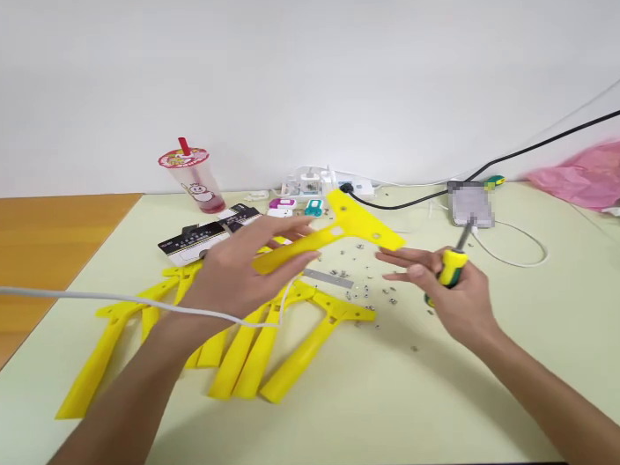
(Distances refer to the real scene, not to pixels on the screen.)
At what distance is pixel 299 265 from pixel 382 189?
472 mm

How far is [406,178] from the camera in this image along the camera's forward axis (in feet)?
2.09

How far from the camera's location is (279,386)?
1.211 feet

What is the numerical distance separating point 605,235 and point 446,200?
0.30 m

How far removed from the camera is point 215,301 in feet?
0.78

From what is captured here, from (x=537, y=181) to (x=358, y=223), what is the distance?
0.62m

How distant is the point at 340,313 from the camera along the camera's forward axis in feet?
1.42

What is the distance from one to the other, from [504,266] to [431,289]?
1.034 ft

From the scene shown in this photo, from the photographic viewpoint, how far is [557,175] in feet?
1.98

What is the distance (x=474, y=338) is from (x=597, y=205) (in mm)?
591

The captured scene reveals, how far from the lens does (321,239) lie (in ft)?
0.95

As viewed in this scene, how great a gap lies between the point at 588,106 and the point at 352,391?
73.2 cm

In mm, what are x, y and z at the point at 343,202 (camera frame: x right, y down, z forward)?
(35, -41, 282)

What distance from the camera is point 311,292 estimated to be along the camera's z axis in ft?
1.50

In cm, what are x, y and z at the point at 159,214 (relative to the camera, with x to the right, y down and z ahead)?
(-34.5, -5.8, 64.8)

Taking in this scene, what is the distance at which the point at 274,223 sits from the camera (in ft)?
0.81

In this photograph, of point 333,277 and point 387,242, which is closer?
point 387,242

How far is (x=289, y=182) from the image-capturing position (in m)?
0.65

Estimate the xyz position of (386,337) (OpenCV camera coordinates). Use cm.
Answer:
(11.1, 19.6, 41.4)
